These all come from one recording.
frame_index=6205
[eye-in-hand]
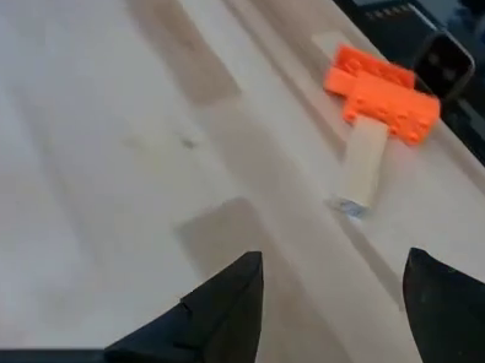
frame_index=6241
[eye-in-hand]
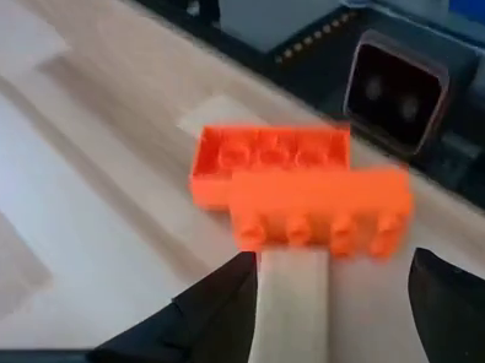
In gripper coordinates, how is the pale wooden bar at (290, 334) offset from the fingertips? 1.2 cm to the left, 3.7 cm down, 2.1 cm forward
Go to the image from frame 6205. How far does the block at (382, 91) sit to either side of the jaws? 5.2 cm to the right
